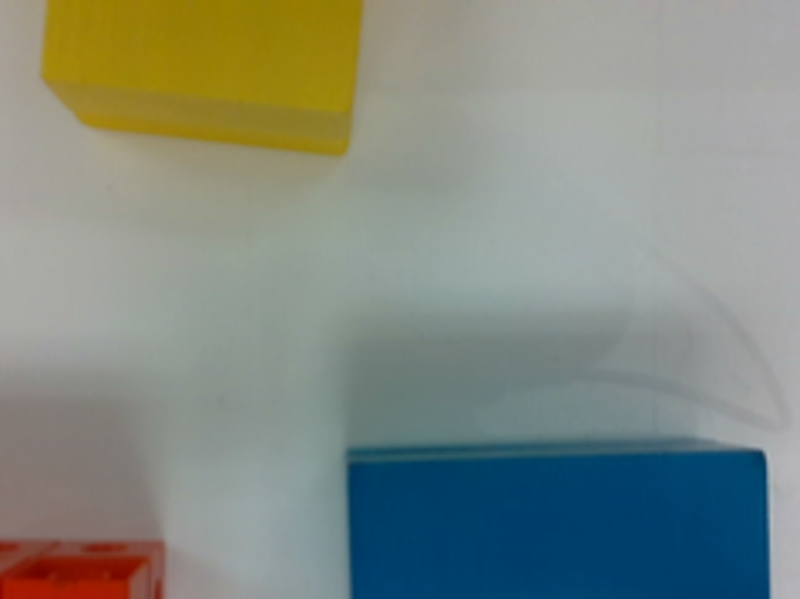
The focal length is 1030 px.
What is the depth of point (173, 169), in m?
0.188
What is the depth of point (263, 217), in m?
0.188
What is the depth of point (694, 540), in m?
0.161
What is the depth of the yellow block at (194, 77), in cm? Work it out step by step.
Real size ≈ 4.7 cm
Edges: (45, 77), (354, 77)
Apparent size = 354 − 45 = 309 px
Distance = focal length × real size ÷ apparent size = 1030 × 4.7 ÷ 309 = 15.7 cm
